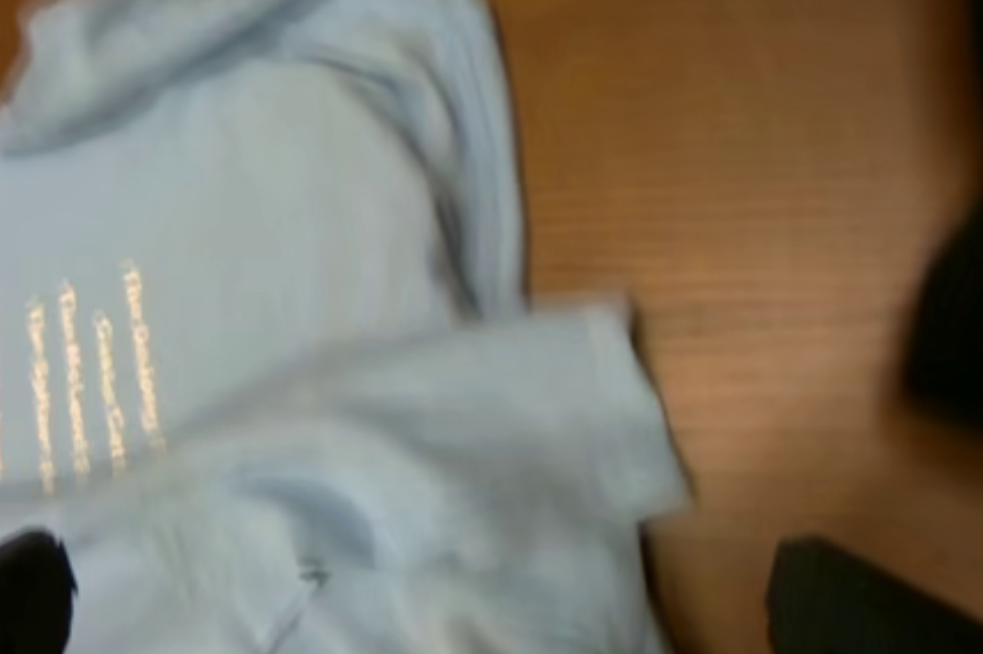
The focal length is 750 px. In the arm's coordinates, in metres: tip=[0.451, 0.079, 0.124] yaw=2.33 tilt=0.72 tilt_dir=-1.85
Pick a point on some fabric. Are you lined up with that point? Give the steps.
Fabric: at (350, 487)
Where the gripper would land if lowered straight down: (609, 496)
Gap right in the picture ~ -0.084 m
Gap up in the picture ~ 0.000 m
Picture right, in the arm's axes = (cos(yaw), sin(yaw)) = (cos(2.33), sin(2.33)) = (-0.688, 0.725)
Picture up, in the arm's axes = (-sin(yaw), cos(yaw)) = (-0.725, -0.688)
Move = gap right * picture right + gap up * picture up = -0.084 * (-0.688, 0.725) + 0.000 * (-0.725, -0.688) = (0.058, -0.061) m
Goal = tip + move = (0.451, 0.079) + (0.058, -0.061) = (0.509, 0.018) m
Distance to move = sqrt(0.058**2 + (-0.061)**2) = 0.084 m
Lined up (within 0.02 m)? 0.084 >= 0.02, so no
